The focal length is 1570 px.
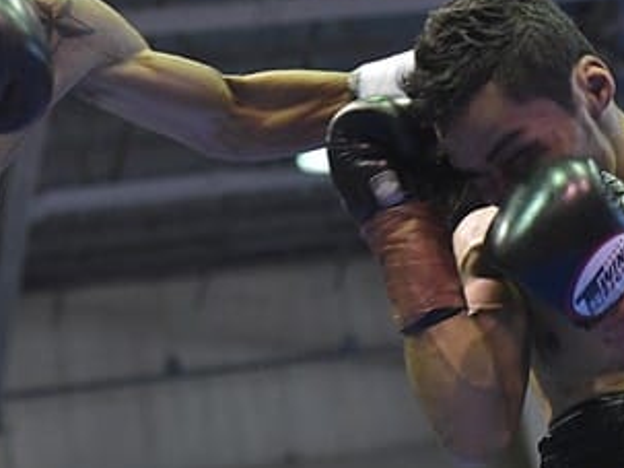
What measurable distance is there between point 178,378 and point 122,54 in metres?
9.09

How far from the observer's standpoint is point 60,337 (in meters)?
11.2

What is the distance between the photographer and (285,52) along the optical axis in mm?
9103

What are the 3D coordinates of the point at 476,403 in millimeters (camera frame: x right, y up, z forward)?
(210, -215, 2035)

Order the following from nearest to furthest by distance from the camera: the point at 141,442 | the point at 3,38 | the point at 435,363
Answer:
1. the point at 3,38
2. the point at 435,363
3. the point at 141,442

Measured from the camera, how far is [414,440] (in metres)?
11.5

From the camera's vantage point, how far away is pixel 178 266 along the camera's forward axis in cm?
1151

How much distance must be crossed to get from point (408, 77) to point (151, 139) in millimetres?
7490

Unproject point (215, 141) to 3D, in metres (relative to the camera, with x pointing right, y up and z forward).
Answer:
(-0.15, 0.14, 2.42)

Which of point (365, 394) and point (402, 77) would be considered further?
point (365, 394)

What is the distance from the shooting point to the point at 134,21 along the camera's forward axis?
744 centimetres

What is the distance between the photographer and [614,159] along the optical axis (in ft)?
6.89

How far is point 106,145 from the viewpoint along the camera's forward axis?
9611mm

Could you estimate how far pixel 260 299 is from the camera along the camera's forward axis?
38.3ft

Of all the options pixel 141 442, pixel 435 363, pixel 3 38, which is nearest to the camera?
pixel 3 38

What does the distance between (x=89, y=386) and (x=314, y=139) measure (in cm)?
890

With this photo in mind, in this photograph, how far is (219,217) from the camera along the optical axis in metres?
11.0

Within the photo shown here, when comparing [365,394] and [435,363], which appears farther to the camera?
[365,394]

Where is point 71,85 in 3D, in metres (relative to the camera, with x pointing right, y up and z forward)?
(-0.35, 0.22, 2.28)

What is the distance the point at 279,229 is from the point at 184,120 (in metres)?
8.99

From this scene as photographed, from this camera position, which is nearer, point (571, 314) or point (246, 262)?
point (571, 314)

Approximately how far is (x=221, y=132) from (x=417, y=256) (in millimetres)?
487

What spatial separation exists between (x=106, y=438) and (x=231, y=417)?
3.00 ft
